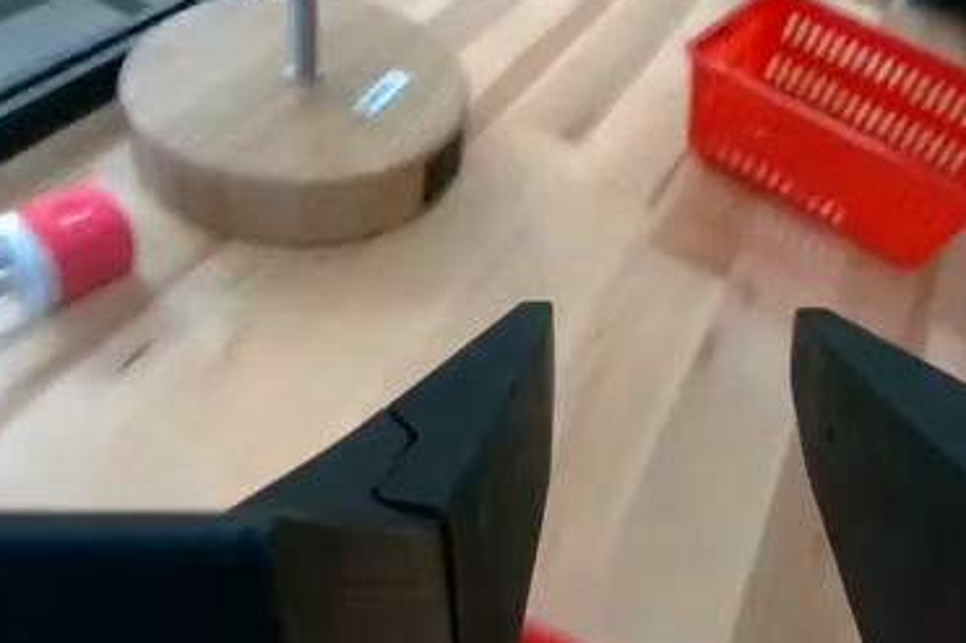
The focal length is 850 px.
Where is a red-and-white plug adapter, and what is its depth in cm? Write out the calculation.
Pixel: (61, 240)
Edge pixels: (20, 207), (66, 304)
Span in the image = sqrt((66 - 20)^2 + (304 - 207)^2) = 107 px
Real span: about 3.5 cm
Distance = focal length * real span / span in the image = 850 * 3.5 / 107 = 27.8 cm
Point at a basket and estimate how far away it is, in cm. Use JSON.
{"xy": [831, 154], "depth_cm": 37.6}
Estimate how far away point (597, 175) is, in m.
0.40
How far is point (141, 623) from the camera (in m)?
0.04
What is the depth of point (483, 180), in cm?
38.0
